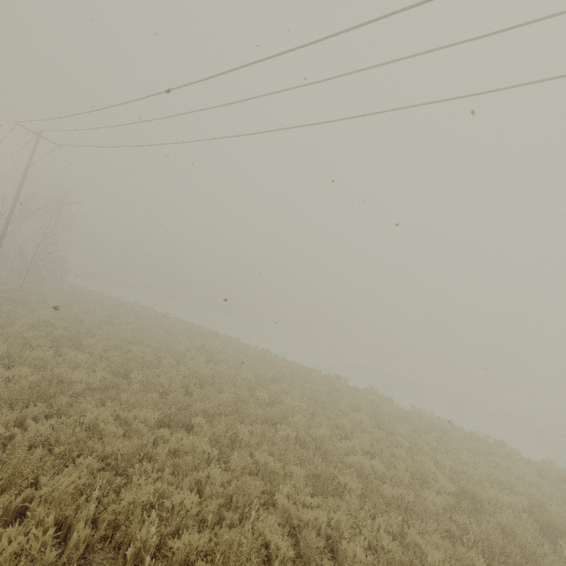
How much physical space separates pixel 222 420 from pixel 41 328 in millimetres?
9994

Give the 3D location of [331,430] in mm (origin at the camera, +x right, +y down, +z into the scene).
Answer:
(1551, 4740, 9109)

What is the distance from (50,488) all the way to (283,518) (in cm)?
358

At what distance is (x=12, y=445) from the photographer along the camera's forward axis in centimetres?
499

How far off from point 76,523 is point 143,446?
5.67ft

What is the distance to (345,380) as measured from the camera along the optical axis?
18.5 metres

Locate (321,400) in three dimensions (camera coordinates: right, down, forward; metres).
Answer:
(1.61, 4.90, 11.84)

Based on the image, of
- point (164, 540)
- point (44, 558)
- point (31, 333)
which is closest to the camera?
point (44, 558)

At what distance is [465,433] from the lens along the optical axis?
12773mm

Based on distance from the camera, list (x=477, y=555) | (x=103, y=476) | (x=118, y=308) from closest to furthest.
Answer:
(x=103, y=476) < (x=477, y=555) < (x=118, y=308)

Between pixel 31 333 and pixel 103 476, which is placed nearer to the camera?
pixel 103 476

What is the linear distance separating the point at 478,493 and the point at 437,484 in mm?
963

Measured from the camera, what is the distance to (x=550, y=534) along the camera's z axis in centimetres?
694

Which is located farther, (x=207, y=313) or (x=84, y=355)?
(x=207, y=313)

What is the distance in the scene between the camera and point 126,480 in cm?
506

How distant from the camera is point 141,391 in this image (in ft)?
29.0

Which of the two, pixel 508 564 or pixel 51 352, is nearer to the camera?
pixel 508 564

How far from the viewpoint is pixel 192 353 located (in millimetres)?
15180

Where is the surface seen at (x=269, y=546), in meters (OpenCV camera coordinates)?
(-0.20, 3.87, 4.17)

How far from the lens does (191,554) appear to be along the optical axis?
152 inches
